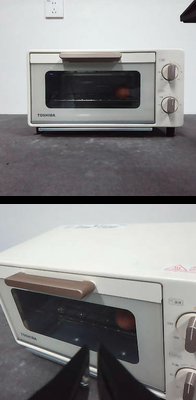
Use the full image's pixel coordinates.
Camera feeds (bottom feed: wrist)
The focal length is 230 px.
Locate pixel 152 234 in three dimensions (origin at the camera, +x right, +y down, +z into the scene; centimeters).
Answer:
(8.4, -10.5, 35.9)

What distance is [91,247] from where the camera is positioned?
0.346 meters

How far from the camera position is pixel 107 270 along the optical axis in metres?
0.262

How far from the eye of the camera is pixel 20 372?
0.432 metres

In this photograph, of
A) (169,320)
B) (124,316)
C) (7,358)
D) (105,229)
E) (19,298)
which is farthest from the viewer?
(7,358)

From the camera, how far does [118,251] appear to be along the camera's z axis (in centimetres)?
31.4

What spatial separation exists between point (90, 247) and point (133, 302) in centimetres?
13.2

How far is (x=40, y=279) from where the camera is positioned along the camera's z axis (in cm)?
30.3

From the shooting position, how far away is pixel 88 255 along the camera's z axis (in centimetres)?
31.7

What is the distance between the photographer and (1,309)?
0.657 meters

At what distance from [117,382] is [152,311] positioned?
18.1 centimetres

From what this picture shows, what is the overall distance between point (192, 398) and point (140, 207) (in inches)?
20.95

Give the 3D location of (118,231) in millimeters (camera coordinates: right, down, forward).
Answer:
(35, -124, 405)

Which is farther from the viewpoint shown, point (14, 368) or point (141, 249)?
point (14, 368)

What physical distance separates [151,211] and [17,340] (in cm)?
48.1

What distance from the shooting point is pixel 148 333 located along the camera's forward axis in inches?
10.85

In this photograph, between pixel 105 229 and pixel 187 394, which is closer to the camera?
pixel 187 394
